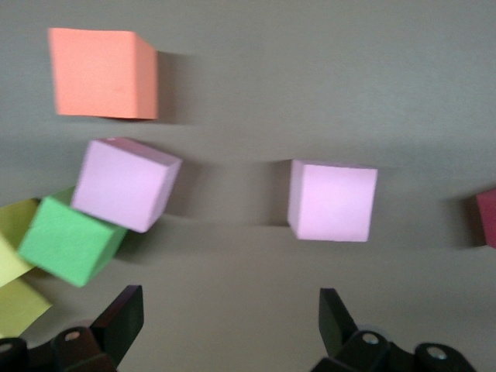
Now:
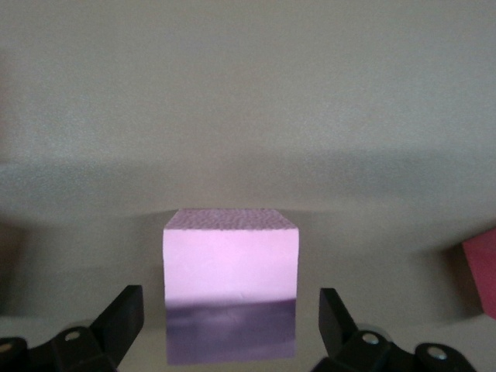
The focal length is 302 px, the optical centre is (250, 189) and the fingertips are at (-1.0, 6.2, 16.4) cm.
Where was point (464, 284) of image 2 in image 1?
[475, 223]
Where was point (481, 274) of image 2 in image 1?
[487, 217]
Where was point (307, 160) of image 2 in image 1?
[376, 132]
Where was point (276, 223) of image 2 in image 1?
[363, 166]
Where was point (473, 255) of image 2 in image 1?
[483, 205]
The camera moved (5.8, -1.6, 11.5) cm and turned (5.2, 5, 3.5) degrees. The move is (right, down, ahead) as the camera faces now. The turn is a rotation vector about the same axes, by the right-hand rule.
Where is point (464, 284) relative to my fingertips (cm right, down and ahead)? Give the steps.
In image 1: (475, 223)
Lens distortion: small
Without the rotation = (475, 223) rotated by (-5.2, -5, -3.5) degrees = (441, 236)
Shift in y = 236 - 284 = -48 px
Pixels from centre = 236 - 189 = 47 px
Depth = (focal length * move down - pixels from centre * move ahead) / shift = (302 * (-1.6) - 47 * 11.5) / (-48) = (-483.2 - 540.5) / (-48) = -1023.7 / (-48) = 21.3 cm
Right of the camera: about 15.4 cm
Down from the camera: about 6.7 cm
From the fingertips = (right, down, depth) - fingertips = (15.4, 6.7, 21.3) - (-1.0, 6.2, 16.4) = (16.4, 0.5, 4.9) cm
Would closing now pinch that exact spot? no
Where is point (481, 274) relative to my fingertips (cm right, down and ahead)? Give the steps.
In image 1: (487, 217)
Lens distortion: small
Without the rotation = (487, 217) rotated by (-5.2, -5, -3.5) degrees = (451, 229)
Shift in y = 229 - 274 = -45 px
Pixels from centre = 229 - 189 = 40 px
Depth = (focal length * move down - pixels from centre * move ahead) / shift = (302 * (-1.6) - 40 * 11.5) / (-45) = (-483.2 - 460) / (-45) = -943.2 / (-45) = 21.0 cm
Right of the camera: about 16.3 cm
Down from the camera: about 6.0 cm
From the fingertips = (right, down, depth) - fingertips = (16.3, 6.0, 21.0) - (-1.0, 6.2, 16.4) = (17.3, -0.2, 4.6) cm
Would closing now pinch that exact spot? no
